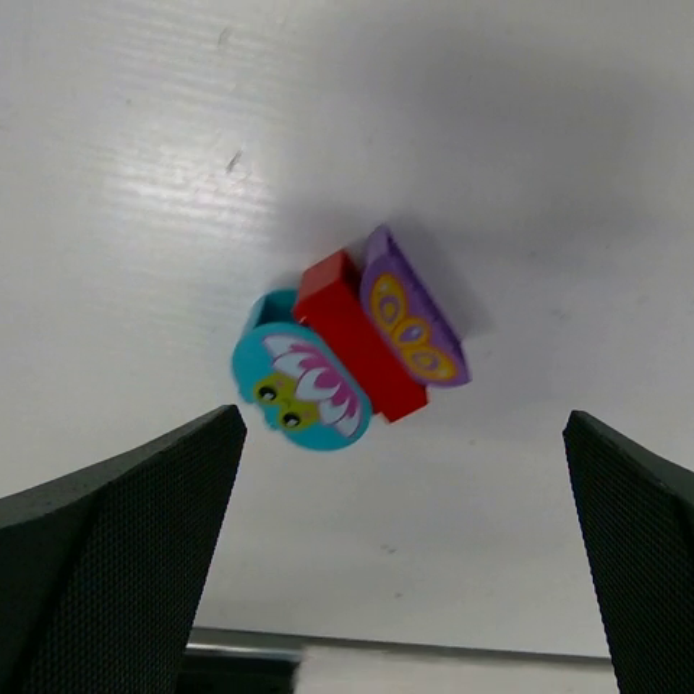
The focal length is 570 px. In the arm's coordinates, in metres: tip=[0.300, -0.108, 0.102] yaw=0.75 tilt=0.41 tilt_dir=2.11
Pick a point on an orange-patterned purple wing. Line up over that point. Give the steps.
Orange-patterned purple wing: at (415, 310)
Going straight down, the gripper lands at: (393, 318)
Gap right in the image ≈ 0.008 m
Gap up in the image ≈ 0.003 m
Image right, in the arm's axes = (cos(yaw), sin(yaw)) = (cos(0.75), sin(0.75)) = (0.732, 0.682)
Image up, in the arm's axes = (-sin(yaw), cos(yaw)) = (-0.682, 0.732)
Move = gap right × image right + gap up × image up = 0.008 × (0.732, 0.682) + 0.003 × (-0.682, 0.732) = (0.004, 0.008) m
New position = tip + move = (0.300, -0.108) + (0.004, 0.008) = (0.304, -0.100) m
Length of the move = √(0.004² + 0.008²) = 0.009 m
Already lined up (within 0.02 m)? 0.009 < 0.02, so yes
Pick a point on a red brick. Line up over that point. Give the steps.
Red brick: at (353, 326)
Going straight down, the gripper lands at: (393, 318)
Gap right in the image ≈ -0.014 m
Gap up in the image ≈ -0.003 m
Image right, in the arm's axes = (cos(yaw), sin(yaw)) = (cos(0.75), sin(0.75)) = (0.732, 0.682)
Image up, in the arm's axes = (-sin(yaw), cos(yaw)) = (-0.682, 0.732)
Move = gap right × image right + gap up × image up = -0.014 × (0.732, 0.682) + (-0.003) × (-0.682, 0.732) = (-0.008, -0.012) m
New position = tip + move = (0.300, -0.108) + (-0.008, -0.012) = (0.292, -0.120) m
Length of the move = √((-0.008)² + (-0.012)²) = 0.014 m
Already lined up (within 0.02 m)? 0.014 < 0.02, so yes
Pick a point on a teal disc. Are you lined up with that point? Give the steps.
Teal disc: at (300, 391)
Going straight down, the gripper lands at: (393, 318)
Gap right in the image ≈ -0.036 m
Gap up in the image ≈ -0.030 m
Image right, in the arm's axes = (cos(yaw), sin(yaw)) = (cos(0.75), sin(0.75)) = (0.732, 0.682)
Image up, in the arm's axes = (-sin(yaw), cos(yaw)) = (-0.682, 0.732)
Move = gap right × image right + gap up × image up = -0.036 × (0.732, 0.682) + (-0.030) × (-0.682, 0.732) = (-0.006, -0.047) m
New position = tip + move = (0.300, -0.108) + (-0.006, -0.047) = (0.294, -0.155) m
Length of the move = √((-0.006)² + (-0.047)²) = 0.047 m
Lined up (within 0.02 m)? 0.047 ≥ 0.02, so no
